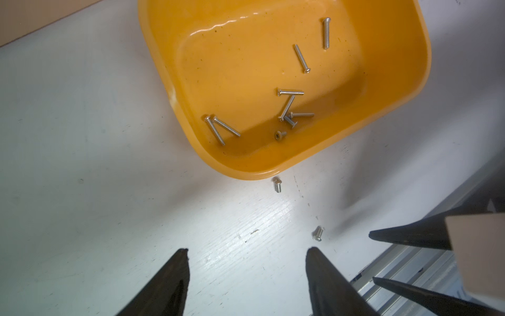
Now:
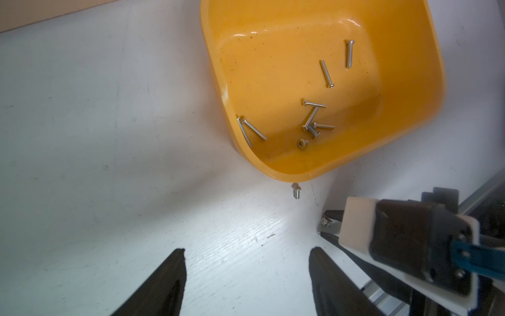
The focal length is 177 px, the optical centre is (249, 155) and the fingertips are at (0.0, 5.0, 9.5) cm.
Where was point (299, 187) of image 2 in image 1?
[279, 180]
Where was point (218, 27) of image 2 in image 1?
[176, 26]
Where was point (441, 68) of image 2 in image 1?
[424, 36]
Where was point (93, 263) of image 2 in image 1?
[80, 271]
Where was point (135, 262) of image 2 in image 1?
[119, 268]
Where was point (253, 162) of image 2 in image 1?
[211, 163]
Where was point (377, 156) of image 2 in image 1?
[366, 139]
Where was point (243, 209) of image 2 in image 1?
[223, 207]
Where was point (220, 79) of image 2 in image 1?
[166, 84]
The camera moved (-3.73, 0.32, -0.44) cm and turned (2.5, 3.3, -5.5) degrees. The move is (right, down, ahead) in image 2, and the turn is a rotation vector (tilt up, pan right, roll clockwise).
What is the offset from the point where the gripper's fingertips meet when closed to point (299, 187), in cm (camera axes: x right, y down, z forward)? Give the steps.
Same point in image 1: (279, 180)
Lens distortion: small
With the camera's turn undone = (279, 180) rotated by (-2.5, -3.3, 5.5) degrees = (266, 190)
Shift in x = 266 - 299 = -33 px
Pixels from centre = 266 - 249 = 17 px
Depth = (focal length * move right - pixels from centre * move ahead) / shift = (177 * (-3.73) - 17 * (-0.44)) / (-33) = (-660.21 - (-7.48)) / (-33) = -652.73 / (-33) = 19.8 cm
Right of the camera ~ 5.5 cm
Down from the camera ~ 3.3 cm
Offset = (right, down, depth) - fingertips = (5.5, 3.3, 19.8) - (0.0, 5.0, 9.5) = (5.5, -1.7, 10.3) cm
Would the fingertips close on that exact spot? no
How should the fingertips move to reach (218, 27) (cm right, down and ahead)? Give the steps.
Same point in image 1: (176, 26)
Lens distortion: small
With the camera's turn undone = (176, 26) rotated by (-2.5, -3.3, 5.5) degrees = (179, 28)
Shift in x = 179 - 218 = -39 px
Pixels from centre = 179 - 249 = -70 px
Depth = (focal length * move right - pixels from centre * move ahead) / shift = (177 * (-3.73) - (-70) * (-0.44)) / (-39) = (-660.21 - 30.8) / (-39) = -691.01 / (-39) = 17.7 cm
Right of the camera ~ -3.1 cm
Down from the camera ~ -12.0 cm
Offset = (right, down, depth) - fingertips = (-3.1, -12.0, 17.7) - (0.0, 5.0, 9.5) = (-3.1, -17.0, 8.2) cm
Would the fingertips close on that exact spot? no
